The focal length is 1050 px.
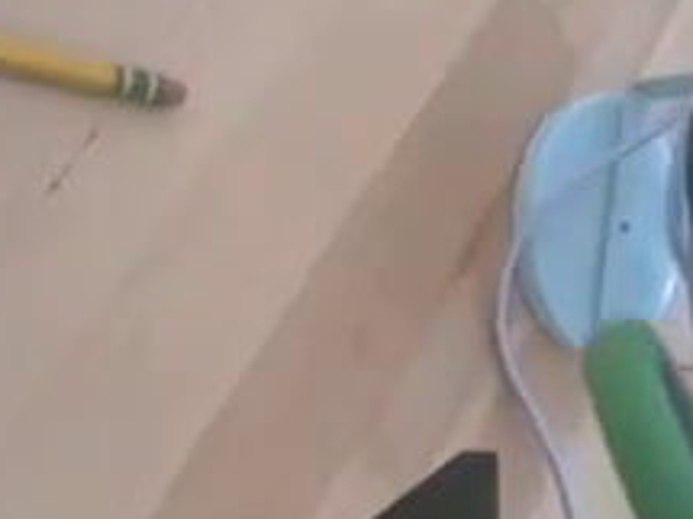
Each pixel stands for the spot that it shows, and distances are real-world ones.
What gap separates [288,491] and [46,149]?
0.12 m

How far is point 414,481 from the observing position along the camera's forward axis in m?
0.09

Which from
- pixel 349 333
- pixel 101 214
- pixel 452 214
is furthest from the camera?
pixel 452 214

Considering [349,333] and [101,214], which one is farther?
[349,333]

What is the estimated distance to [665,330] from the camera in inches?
16.67

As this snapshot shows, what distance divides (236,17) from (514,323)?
0.492 feet

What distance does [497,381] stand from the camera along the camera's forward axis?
374 mm

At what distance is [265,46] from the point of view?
12.08 inches

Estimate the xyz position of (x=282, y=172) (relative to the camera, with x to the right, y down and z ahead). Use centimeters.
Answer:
(-1.7, -2.5, 31.1)

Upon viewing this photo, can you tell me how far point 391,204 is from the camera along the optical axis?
0.34 metres

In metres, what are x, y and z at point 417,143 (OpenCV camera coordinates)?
(0.025, -0.038, 0.346)

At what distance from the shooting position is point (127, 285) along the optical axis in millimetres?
280

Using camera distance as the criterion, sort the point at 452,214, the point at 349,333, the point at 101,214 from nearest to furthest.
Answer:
the point at 101,214 < the point at 349,333 < the point at 452,214

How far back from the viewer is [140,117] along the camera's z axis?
0.28 m

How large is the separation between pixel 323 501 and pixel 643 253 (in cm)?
16.8

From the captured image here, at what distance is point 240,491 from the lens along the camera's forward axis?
0.995ft

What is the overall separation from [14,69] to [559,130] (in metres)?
0.20

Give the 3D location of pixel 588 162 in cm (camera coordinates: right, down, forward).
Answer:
(9.2, -3.7, 39.0)

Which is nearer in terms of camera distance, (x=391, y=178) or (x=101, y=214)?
(x=101, y=214)

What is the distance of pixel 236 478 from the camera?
30.2 cm

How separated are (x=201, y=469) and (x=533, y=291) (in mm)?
145

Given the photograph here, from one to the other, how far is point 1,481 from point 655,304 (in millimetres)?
259
